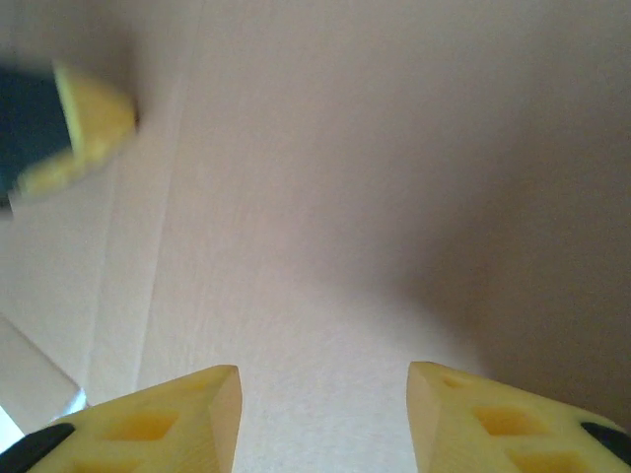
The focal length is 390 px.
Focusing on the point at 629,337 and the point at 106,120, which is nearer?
the point at 629,337

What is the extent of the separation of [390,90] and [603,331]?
9.3cm

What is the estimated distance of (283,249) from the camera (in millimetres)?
155

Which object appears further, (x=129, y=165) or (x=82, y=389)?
(x=82, y=389)

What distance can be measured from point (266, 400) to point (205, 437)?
0.095 m

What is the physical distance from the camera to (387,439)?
129 millimetres

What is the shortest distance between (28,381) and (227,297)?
22.0 cm

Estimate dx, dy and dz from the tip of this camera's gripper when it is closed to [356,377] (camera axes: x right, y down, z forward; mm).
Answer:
(12, 14, 43)

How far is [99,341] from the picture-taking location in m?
0.232

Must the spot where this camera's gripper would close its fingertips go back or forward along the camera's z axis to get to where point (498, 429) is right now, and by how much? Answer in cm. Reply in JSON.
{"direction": "back", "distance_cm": 2.2}

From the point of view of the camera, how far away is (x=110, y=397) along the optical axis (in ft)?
0.735

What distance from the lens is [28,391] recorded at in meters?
0.284

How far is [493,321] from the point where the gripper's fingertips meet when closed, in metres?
0.054

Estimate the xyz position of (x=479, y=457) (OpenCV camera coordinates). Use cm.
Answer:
(2.4, 3.1, 5.5)

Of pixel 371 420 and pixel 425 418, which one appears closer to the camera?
pixel 425 418

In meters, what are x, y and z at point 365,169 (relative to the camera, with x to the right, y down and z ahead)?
(0.017, -0.025, 0.135)

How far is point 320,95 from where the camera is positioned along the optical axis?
0.478 feet

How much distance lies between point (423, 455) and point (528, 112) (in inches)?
3.65

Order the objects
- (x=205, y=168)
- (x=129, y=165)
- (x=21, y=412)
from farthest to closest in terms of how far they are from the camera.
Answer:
(x=21, y=412), (x=129, y=165), (x=205, y=168)

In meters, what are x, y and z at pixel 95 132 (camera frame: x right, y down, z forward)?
(-0.104, -0.051, 0.182)

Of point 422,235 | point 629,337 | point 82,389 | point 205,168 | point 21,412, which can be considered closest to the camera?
point 629,337

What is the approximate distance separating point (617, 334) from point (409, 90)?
3.56 inches

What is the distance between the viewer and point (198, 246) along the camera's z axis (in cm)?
18.3

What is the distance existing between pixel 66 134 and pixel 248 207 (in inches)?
3.59

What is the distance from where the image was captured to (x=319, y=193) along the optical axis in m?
0.145

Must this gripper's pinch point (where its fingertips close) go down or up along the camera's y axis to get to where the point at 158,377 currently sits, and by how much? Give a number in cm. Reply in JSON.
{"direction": "down", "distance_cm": 3.6}

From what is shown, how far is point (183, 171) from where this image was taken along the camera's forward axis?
19.0cm
